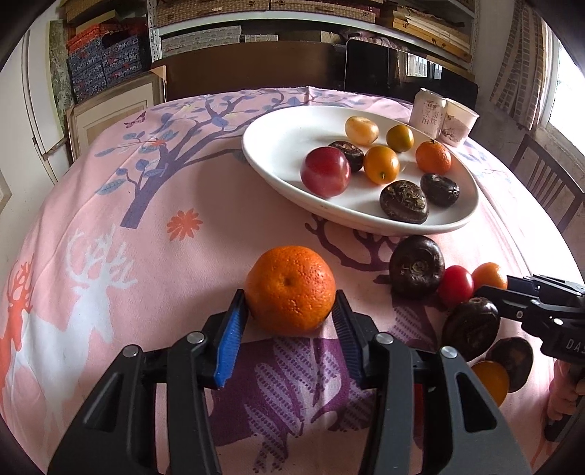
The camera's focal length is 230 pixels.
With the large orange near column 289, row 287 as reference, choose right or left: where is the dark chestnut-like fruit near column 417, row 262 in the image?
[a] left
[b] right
b
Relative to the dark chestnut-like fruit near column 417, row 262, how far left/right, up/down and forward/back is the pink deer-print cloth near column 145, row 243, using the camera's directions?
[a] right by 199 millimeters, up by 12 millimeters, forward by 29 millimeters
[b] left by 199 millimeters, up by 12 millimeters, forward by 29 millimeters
b
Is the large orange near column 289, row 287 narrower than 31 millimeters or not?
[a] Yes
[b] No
b
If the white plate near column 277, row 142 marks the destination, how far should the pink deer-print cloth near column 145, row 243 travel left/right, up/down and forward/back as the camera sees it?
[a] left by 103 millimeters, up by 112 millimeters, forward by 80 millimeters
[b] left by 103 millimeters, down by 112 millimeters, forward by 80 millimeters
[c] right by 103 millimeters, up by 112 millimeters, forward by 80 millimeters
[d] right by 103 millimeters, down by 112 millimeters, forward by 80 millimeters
c
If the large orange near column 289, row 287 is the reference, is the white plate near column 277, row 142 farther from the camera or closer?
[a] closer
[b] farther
b
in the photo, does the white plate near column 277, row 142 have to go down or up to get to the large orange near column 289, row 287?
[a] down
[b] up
a
